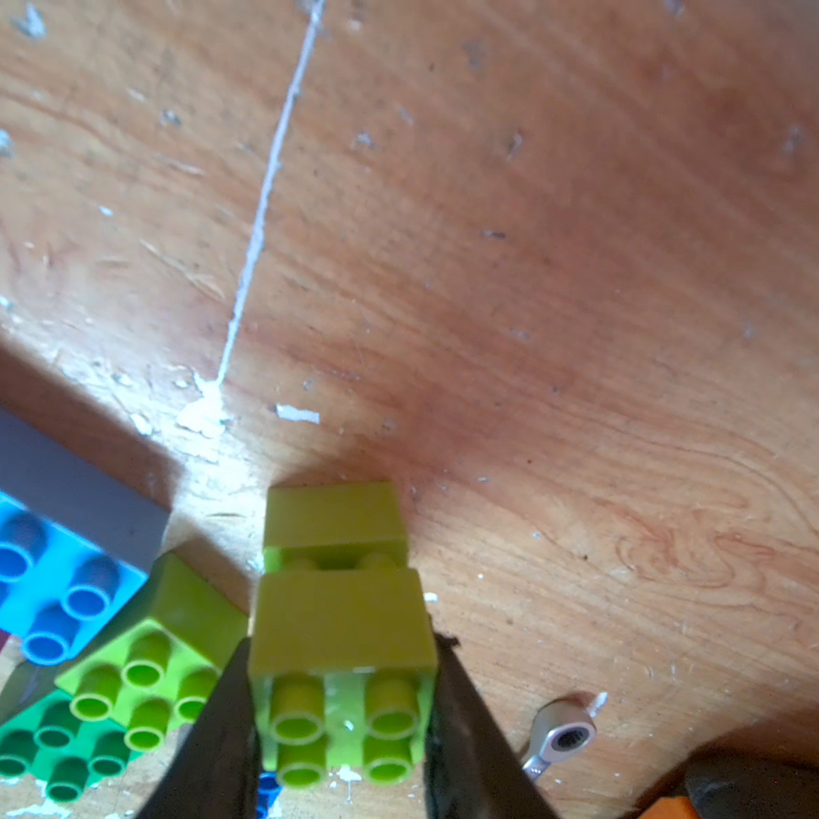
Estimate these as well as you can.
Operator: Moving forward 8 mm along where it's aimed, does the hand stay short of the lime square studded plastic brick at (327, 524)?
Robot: yep
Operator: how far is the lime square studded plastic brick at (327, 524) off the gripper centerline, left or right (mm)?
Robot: Probably 5 mm to the left.
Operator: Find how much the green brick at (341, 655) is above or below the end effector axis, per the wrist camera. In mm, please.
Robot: About 15 mm up.
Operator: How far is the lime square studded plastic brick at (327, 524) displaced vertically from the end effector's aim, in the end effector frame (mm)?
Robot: 18 mm up in the tool frame.
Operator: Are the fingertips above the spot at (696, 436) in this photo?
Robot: Nope.
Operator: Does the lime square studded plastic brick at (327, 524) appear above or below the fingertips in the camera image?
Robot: In the camera image, the lime square studded plastic brick at (327, 524) is above the fingertips.
